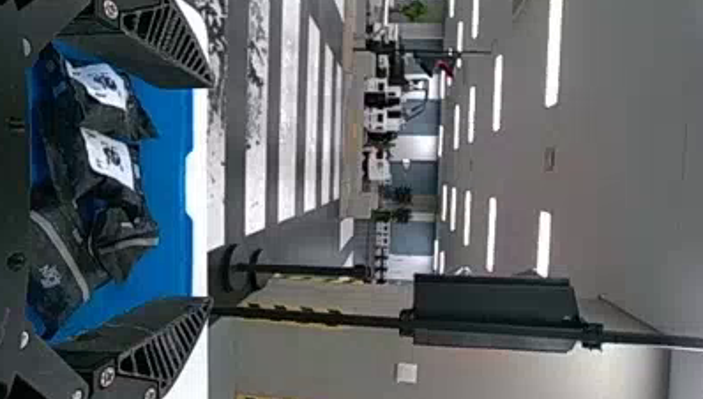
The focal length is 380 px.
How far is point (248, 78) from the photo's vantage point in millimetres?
2668

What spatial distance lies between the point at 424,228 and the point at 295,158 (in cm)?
808.9

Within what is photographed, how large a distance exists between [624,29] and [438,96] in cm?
821.9

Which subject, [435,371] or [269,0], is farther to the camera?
[269,0]

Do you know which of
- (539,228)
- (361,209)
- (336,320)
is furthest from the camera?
(361,209)

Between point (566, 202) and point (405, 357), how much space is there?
2.42 meters

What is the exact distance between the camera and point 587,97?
3447 millimetres

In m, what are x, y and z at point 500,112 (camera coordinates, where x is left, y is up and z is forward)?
(-2.457, 1.444, 6.266)

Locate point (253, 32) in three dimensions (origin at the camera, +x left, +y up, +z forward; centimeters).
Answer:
(70.0, 119.3, 269.4)

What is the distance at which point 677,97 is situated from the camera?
231.3cm

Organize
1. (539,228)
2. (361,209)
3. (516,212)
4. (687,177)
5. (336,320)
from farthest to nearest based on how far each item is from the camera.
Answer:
1. (361,209)
2. (516,212)
3. (539,228)
4. (687,177)
5. (336,320)

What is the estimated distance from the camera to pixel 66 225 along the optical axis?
0.35 metres

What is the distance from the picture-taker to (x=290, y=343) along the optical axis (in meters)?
2.58

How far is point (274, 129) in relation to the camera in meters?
3.27

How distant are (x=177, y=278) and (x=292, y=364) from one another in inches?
92.60

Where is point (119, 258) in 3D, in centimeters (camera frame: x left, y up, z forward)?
(24.0, -6.1, 39.3)

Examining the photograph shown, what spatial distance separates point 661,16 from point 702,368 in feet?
7.09

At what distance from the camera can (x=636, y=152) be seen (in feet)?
8.86

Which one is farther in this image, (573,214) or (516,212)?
(516,212)

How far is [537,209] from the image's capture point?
4546mm

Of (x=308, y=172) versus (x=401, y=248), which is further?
(x=401, y=248)

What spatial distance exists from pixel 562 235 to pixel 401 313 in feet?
9.28

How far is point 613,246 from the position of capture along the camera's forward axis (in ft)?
9.62
